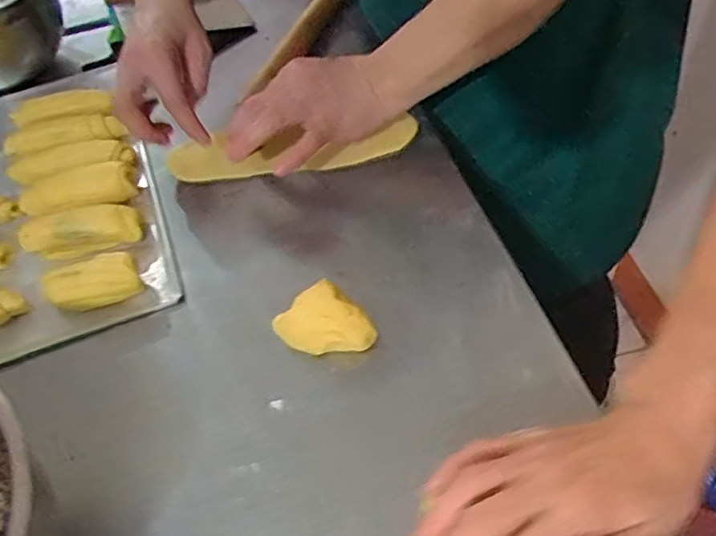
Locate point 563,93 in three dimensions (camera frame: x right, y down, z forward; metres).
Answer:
(0.205, -0.174, 0.622)

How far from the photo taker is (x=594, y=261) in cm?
78.7

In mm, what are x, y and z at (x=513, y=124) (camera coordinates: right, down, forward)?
(160, -147, 641)

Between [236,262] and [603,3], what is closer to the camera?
[236,262]

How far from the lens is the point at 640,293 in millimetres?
1448

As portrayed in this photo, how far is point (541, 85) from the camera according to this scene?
24.29 inches

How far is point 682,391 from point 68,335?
0.408 metres

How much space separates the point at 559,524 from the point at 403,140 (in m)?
0.374

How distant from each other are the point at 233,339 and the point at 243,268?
0.065m

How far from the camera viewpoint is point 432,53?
1.609 ft

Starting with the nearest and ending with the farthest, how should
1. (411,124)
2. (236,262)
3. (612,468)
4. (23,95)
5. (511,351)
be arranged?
(612,468) < (511,351) < (236,262) < (411,124) < (23,95)

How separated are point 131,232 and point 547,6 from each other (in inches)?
14.69

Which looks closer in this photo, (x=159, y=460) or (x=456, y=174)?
(x=159, y=460)

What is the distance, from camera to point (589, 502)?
28.3 centimetres

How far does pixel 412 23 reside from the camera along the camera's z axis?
50.4cm

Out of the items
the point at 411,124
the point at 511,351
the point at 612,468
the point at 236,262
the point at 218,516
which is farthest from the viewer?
the point at 411,124

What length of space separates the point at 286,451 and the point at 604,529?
20.1cm

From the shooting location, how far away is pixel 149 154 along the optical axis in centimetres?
59.1

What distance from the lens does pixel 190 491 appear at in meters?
0.393

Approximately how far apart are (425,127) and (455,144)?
3.60 inches

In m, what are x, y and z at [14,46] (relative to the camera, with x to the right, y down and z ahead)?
(-0.338, -0.218, 0.612)

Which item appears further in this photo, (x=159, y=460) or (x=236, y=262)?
(x=236, y=262)

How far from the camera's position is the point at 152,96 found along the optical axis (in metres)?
0.559
